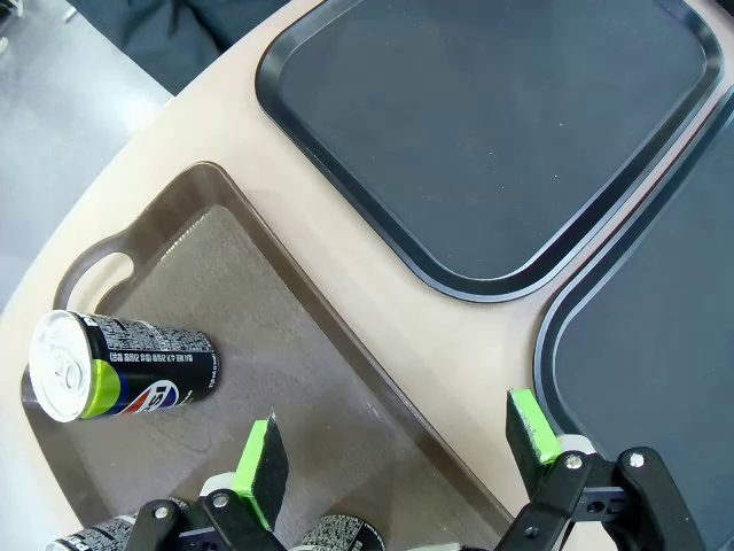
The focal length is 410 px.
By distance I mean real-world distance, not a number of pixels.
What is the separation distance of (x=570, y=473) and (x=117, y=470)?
0.32 metres

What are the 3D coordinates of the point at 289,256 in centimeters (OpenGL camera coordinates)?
(-5.4, 2.5, -25.6)

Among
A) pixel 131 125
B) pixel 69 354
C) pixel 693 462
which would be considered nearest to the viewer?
pixel 69 354

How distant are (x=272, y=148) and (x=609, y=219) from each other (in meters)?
0.23

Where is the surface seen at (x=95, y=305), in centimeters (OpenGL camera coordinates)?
(-22.0, -0.7, -27.6)

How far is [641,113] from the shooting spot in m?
0.23

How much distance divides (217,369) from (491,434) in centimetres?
17.6

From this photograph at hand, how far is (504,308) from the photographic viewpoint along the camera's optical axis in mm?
236

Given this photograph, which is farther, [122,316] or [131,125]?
[131,125]

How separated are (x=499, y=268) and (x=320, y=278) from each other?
10.9cm

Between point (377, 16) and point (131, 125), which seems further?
point (131, 125)

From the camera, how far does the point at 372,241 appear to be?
25.1 centimetres

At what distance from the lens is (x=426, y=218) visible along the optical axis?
24.7 cm

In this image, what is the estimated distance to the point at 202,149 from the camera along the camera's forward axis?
0.905 feet

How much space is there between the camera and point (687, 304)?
21.7 centimetres

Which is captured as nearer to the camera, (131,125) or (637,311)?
(637,311)

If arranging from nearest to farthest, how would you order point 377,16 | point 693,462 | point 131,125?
point 693,462 → point 377,16 → point 131,125

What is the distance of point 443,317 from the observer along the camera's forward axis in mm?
241

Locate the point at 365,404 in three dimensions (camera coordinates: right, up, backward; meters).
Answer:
(-0.006, -0.064, -0.240)

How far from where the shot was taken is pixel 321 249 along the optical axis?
0.837 feet

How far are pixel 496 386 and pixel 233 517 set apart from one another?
181 mm

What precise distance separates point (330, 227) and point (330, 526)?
18.4 cm

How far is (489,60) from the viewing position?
252 millimetres
